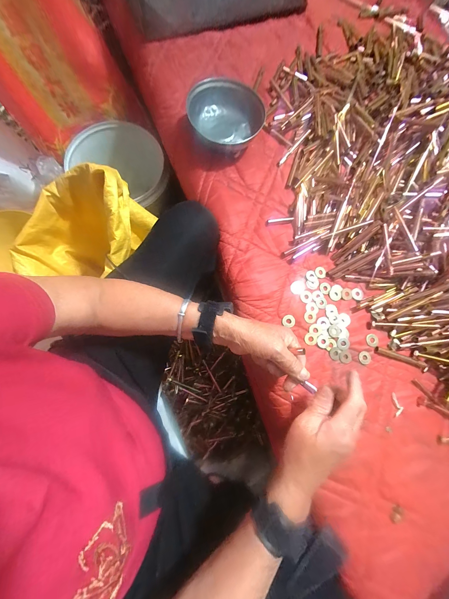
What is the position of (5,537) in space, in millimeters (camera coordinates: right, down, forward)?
(-143, 155, 148)

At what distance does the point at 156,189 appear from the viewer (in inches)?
24.61

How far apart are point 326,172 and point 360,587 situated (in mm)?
674

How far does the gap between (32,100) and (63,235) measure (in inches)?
14.84

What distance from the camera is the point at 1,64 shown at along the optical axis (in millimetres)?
518

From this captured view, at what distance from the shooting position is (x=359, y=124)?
1.519ft

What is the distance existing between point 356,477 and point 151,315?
393 millimetres

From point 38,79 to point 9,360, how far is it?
0.755 m

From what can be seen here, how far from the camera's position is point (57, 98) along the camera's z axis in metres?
0.614

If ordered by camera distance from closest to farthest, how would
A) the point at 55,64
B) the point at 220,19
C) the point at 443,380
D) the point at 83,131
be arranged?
1. the point at 443,380
2. the point at 220,19
3. the point at 55,64
4. the point at 83,131

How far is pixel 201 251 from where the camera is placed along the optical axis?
0.427 meters

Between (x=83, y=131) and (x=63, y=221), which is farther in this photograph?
(x=83, y=131)

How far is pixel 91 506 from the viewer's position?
0.685 ft

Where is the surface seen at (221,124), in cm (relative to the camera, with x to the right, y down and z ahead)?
(-0.6, -35.6, 46.4)

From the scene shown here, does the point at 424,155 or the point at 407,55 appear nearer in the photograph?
the point at 424,155

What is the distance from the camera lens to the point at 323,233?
0.412 metres

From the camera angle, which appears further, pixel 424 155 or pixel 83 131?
pixel 83 131

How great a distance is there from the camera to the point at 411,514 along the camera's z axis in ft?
1.127

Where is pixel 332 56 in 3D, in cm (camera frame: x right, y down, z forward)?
(24.6, -55.4, 51.9)

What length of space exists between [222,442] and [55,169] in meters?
0.995

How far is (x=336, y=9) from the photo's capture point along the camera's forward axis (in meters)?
0.565

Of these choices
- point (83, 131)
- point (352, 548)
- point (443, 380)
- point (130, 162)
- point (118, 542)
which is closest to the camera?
point (118, 542)

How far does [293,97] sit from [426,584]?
0.851 m
